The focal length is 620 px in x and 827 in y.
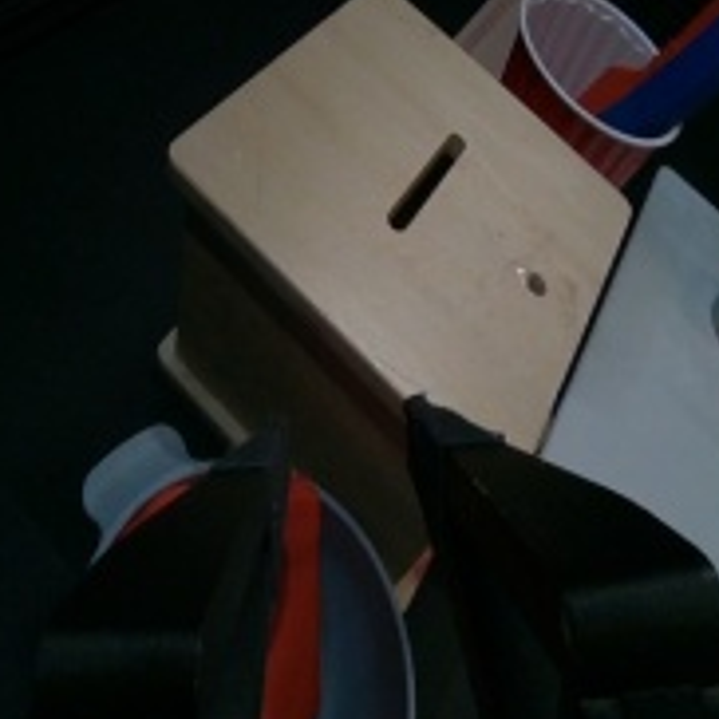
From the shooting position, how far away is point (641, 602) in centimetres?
7.4

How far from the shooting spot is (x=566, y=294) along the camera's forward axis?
0.237 m

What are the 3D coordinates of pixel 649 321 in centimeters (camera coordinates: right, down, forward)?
(18.7, -1.8, 40.4)

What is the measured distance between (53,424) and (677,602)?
0.299 m

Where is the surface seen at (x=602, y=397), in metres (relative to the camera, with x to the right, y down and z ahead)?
(0.142, 0.016, 0.366)

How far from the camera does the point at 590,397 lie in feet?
1.193

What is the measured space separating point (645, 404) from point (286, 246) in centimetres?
25.7

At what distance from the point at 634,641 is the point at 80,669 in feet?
0.208

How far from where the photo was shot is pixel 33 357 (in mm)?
315

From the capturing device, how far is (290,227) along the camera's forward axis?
21.8cm

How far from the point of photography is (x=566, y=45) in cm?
37.0

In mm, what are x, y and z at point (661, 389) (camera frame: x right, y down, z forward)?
(184, 13, 384)

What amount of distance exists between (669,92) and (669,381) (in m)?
0.138

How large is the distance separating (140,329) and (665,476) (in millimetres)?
301

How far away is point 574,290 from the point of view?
23.9cm

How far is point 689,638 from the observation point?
0.241 ft

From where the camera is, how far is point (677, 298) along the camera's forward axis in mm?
422
